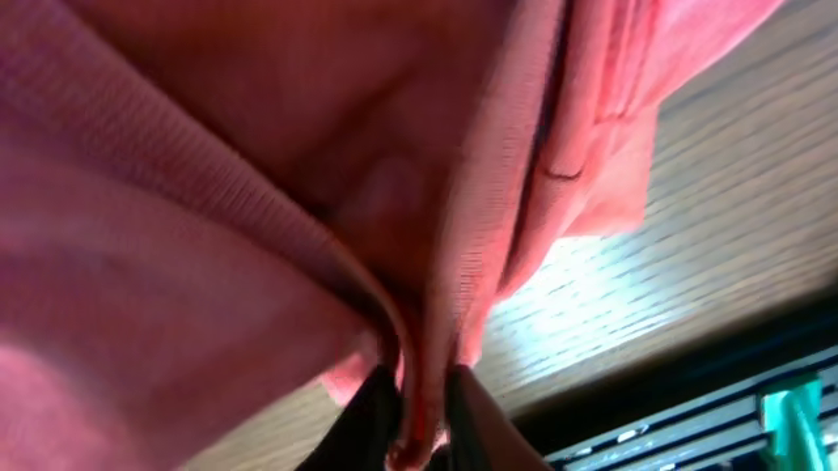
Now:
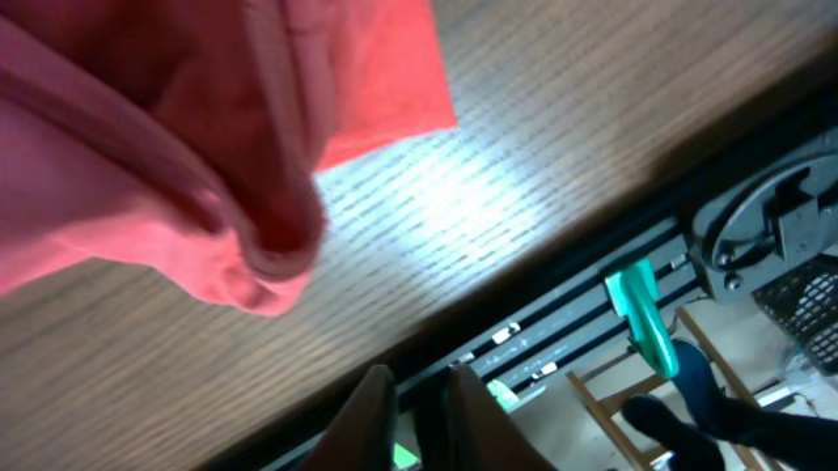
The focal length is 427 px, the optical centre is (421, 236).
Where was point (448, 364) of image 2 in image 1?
[564, 456]
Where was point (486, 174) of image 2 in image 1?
[647, 269]
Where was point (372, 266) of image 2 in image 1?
[501, 348]
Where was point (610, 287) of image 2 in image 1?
[767, 403]
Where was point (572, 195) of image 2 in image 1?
[735, 296]
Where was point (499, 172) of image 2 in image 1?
[662, 268]
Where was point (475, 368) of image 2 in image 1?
[590, 462]
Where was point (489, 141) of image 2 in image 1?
[661, 236]
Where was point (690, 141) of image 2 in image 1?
out of view
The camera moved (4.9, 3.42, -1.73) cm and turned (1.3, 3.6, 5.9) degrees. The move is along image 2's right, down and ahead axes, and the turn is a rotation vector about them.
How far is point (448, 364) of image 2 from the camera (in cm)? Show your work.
Same point in image 1: (564, 456)
Lens distortion: small
Corrected for the turn = (564, 456) rotated by (-1.3, -3.6, -5.9) degrees = (558, 449)
Shift in x = 558 − 448 = 110 px
Pixels from centre = 558 − 421 = 137 px
Depth = (focal length × move right − pixels from centre × move ahead) ÷ shift = (427 × 4.9 − 137 × (-1.73)) ÷ 110 = (2092.3 − (-237.01)) ÷ 110 = 2329.31 ÷ 110 = 21.2 cm
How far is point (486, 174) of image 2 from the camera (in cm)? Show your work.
Same point in image 1: (647, 269)
Lens distortion: small
Corrected for the turn = (647, 269) rotated by (-1.3, -3.6, -5.9) degrees = (617, 256)
Shift in x = 617 − 486 = 131 px
Pixels from centre = 617 − 421 = 196 px
Depth = (focal length × move right − pixels from centre × move ahead) ÷ shift = (427 × 4.9 − 196 × (-1.73)) ÷ 131 = (2092.3 − (-339.08)) ÷ 131 = 2431.38 ÷ 131 = 18.6 cm
